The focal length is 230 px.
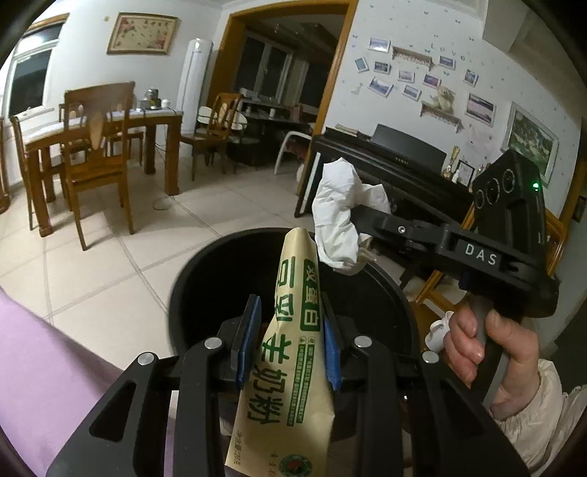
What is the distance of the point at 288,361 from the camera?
0.08 m

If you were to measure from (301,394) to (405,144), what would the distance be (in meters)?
1.83

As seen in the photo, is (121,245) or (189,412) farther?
(121,245)

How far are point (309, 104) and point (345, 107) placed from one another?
3144 millimetres

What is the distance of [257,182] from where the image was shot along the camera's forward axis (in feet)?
8.79

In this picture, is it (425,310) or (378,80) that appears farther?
(378,80)

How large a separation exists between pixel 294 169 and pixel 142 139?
7.454ft

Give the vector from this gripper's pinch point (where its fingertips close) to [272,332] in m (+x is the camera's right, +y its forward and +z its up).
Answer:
(-0.006, -0.038, -0.002)

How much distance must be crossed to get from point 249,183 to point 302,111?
274.9 cm

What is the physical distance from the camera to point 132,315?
88.2 cm

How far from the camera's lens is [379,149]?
1.48m

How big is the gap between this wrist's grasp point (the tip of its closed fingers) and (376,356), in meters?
0.07

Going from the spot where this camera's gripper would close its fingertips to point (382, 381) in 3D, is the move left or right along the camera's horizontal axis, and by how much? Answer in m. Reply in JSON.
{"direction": "right", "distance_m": 0.030}

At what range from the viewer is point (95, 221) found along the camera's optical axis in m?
1.32

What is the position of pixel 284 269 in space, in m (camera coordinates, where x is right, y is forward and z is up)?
(-0.002, 0.117, -0.012)

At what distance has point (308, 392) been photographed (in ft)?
0.25

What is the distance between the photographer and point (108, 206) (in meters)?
1.52

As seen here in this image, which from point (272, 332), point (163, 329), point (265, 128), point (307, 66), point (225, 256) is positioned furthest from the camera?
point (307, 66)

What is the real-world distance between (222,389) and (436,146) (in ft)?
6.91

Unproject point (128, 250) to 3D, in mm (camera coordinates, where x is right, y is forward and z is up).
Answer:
(-1047, 1221, -25)

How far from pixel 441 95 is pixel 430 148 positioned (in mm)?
594

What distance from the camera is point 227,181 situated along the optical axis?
2.49 metres

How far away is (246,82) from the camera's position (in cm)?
349.8

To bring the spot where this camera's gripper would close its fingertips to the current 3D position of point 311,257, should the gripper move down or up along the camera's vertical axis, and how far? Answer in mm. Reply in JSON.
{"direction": "up", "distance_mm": 29}

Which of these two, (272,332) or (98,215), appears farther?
(98,215)

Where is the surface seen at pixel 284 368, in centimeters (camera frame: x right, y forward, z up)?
(-0.1, 8.2, -4.9)

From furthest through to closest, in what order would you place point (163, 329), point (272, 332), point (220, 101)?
point (220, 101) → point (163, 329) → point (272, 332)
